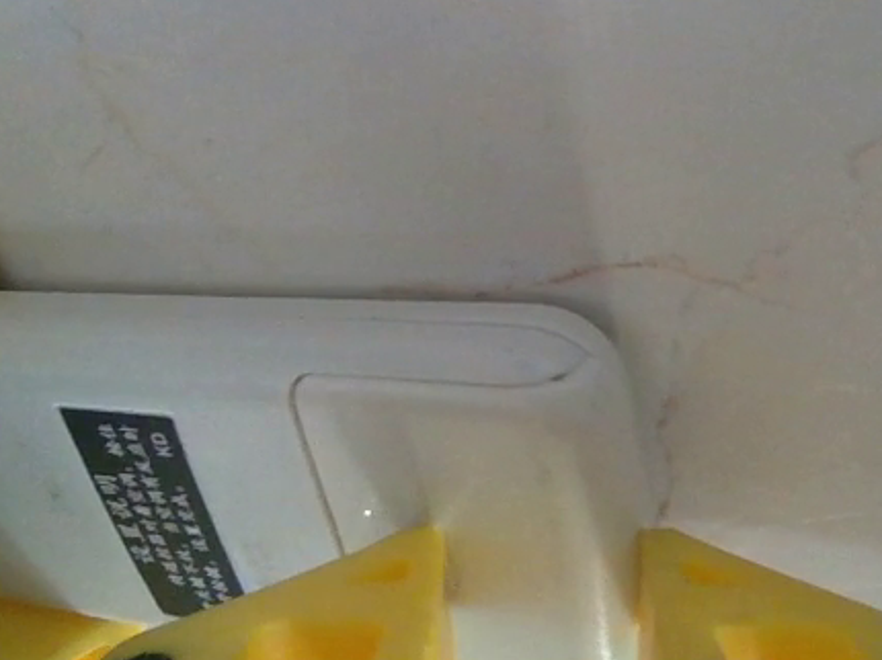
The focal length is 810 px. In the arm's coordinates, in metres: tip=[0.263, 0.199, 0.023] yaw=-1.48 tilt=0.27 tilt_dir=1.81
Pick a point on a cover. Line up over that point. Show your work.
Cover: pixel (478, 492)
Going straight down, the gripper lands at: (551, 568)
Error right in the picture ≈ -0.007 m
Error up in the picture ≈ 0.014 m
Picture right, in the arm's axes = (cos(yaw), sin(yaw)) = (cos(-1.48), sin(-1.48)) = (0.091, -0.996)
Picture up, in the arm's axes = (-sin(yaw), cos(yaw)) = (0.996, 0.091)
Move = error right × picture right + error up × picture up = -0.007 × (0.091, -0.996) + 0.014 × (0.996, 0.091) = (0.013, 0.008) m
New position = tip + move = (0.263, 0.199) + (0.013, 0.008) = (0.276, 0.207) m
Distance to move = √(0.013² + 0.008²) = 0.015 m
Already lined up (within 0.02 m)? 0.015 < 0.02, so yes
